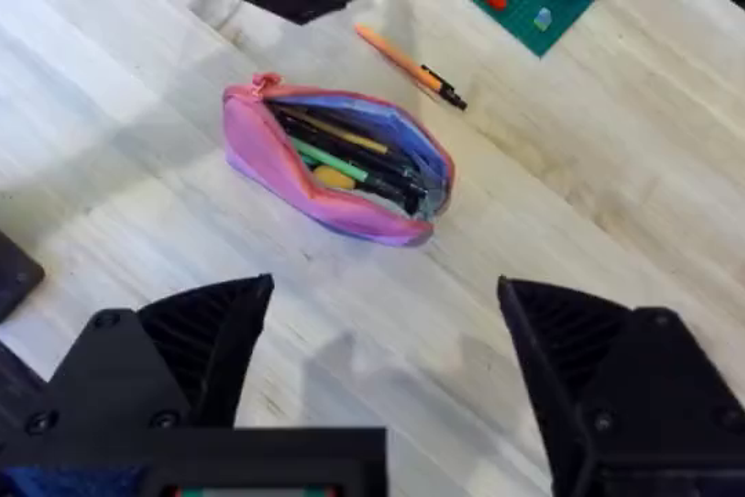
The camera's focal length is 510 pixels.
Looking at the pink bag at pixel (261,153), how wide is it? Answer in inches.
4.4 inches
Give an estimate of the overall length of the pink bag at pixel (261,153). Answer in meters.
0.212 meters
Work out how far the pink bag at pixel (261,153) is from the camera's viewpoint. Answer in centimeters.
45.0 centimeters
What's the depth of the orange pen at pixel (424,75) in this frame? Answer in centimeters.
52.5 centimeters
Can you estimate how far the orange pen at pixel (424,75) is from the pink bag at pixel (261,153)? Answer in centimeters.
19.4 centimeters
